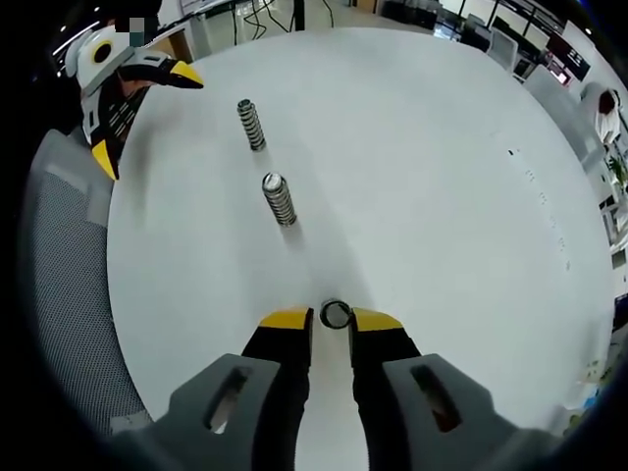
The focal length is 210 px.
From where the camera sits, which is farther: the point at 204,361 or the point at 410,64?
the point at 410,64

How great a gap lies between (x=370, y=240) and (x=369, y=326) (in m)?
0.086

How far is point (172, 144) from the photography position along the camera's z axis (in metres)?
0.209

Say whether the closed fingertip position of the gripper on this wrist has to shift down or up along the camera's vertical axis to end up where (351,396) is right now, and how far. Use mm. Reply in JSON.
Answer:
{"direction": "down", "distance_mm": 65}

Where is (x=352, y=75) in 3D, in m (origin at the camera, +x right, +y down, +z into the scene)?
(0.050, -0.243, 0.270)

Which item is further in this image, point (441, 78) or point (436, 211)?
point (441, 78)

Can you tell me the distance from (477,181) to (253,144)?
0.256 meters

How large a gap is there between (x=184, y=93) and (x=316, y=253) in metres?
0.381

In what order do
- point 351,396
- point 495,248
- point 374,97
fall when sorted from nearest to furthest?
point 351,396 < point 495,248 < point 374,97

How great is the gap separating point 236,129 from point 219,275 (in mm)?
169

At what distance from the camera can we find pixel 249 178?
186 millimetres

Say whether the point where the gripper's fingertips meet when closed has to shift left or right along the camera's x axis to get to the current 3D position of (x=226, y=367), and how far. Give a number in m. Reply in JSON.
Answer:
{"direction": "left", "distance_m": 0.037}

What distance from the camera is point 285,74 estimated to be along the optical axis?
269 mm

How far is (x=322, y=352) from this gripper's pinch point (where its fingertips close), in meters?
0.029

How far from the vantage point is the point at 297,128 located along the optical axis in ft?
0.703

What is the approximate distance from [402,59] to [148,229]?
522 mm

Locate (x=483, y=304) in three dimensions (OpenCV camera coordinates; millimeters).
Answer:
(150, 74, 139)

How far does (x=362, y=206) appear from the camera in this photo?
0.577 ft

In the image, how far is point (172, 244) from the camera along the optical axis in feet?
0.515

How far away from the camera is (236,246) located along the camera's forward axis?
0.522ft

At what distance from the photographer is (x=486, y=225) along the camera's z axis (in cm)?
17.2

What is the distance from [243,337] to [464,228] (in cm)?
21.8

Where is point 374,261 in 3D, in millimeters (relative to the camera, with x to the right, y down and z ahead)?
(41, 28, 157)

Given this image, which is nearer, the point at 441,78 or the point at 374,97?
the point at 374,97

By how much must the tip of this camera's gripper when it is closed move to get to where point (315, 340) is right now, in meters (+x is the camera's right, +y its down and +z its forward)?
(-0.008, 0.020, 0.006)

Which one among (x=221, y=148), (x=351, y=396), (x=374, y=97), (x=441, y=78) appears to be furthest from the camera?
(x=441, y=78)

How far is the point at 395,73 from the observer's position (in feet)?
0.927
